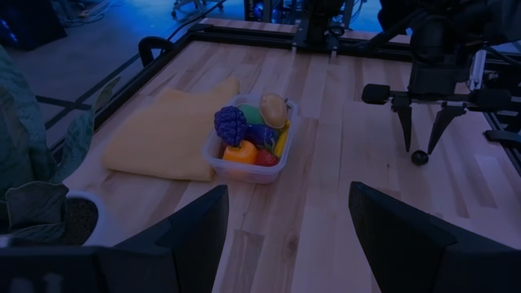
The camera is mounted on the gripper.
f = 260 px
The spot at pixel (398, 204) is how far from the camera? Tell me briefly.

Close to 8.4 centimetres.

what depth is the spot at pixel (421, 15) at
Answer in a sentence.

Its depth is about 40.7 centimetres.

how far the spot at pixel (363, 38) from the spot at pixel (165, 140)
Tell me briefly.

Close to 63.6 centimetres.

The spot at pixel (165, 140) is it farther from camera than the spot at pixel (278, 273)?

Yes.

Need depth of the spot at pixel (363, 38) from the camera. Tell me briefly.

Depth: 76.1 centimetres.

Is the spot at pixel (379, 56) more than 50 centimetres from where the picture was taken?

Yes.

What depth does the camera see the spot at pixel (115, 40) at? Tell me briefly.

301.9 centimetres or so.

